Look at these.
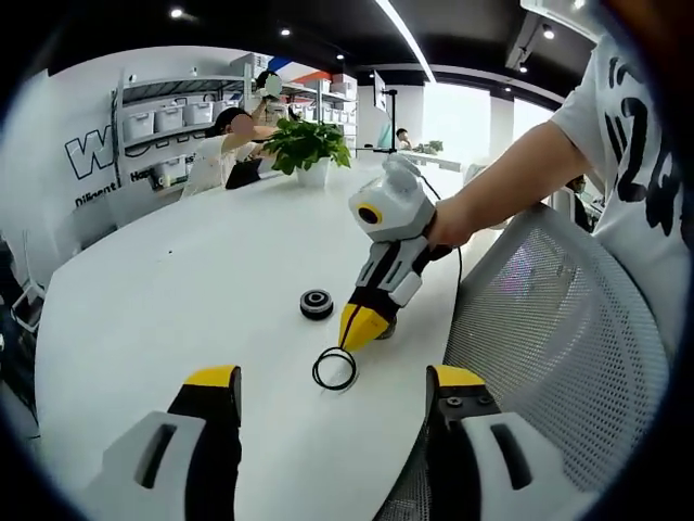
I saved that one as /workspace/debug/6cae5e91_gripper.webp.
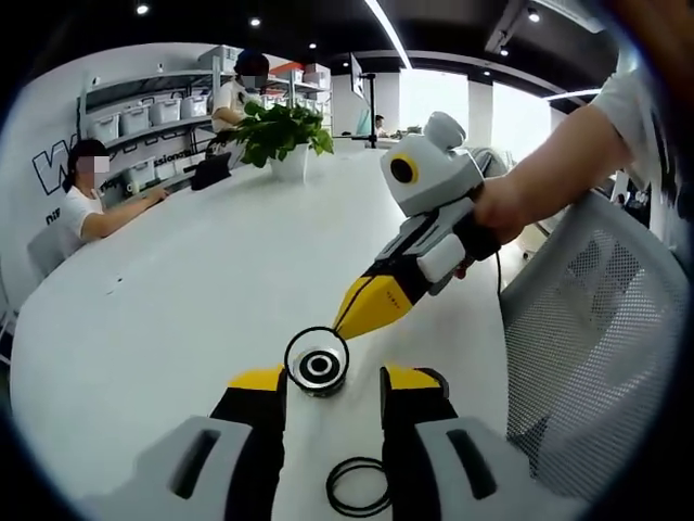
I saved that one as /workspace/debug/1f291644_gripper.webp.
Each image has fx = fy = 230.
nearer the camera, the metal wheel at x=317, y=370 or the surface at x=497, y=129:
metal wheel at x=317, y=370
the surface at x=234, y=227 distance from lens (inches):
17
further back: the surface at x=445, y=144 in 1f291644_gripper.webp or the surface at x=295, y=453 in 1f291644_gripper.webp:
surface at x=445, y=144 in 1f291644_gripper.webp
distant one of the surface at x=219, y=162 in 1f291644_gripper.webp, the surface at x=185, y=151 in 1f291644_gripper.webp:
surface at x=185, y=151 in 1f291644_gripper.webp
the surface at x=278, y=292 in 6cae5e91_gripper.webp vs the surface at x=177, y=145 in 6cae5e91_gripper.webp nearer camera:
surface at x=278, y=292 in 6cae5e91_gripper.webp
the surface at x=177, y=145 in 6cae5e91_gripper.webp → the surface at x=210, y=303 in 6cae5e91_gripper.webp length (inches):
105
